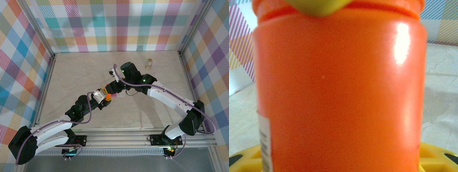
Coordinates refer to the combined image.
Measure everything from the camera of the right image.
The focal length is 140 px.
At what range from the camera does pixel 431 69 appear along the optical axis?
17.34 inches

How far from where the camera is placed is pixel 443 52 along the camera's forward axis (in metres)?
0.502

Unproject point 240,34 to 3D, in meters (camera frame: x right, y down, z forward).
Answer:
(-0.345, -0.177, 0.477)

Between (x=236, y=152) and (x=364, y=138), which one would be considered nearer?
(x=364, y=138)

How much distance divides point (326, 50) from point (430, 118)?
33.8cm

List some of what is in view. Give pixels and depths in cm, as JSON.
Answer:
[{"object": "orange bottle", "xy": [336, 93], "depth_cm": 4.2}]

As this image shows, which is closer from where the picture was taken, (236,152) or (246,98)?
(236,152)

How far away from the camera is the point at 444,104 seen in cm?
32.5

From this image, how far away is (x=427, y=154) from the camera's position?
64 millimetres

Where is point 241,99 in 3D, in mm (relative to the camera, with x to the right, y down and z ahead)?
(-339, 45, 470)

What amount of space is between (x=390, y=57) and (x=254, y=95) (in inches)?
21.07

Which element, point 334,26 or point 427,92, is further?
point 427,92

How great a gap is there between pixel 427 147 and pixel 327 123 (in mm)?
54

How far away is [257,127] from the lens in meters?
0.360

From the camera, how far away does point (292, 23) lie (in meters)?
0.041

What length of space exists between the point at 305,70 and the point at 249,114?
0.453 meters

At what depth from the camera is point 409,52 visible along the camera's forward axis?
0.147 feet

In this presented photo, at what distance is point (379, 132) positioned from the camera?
0.044m
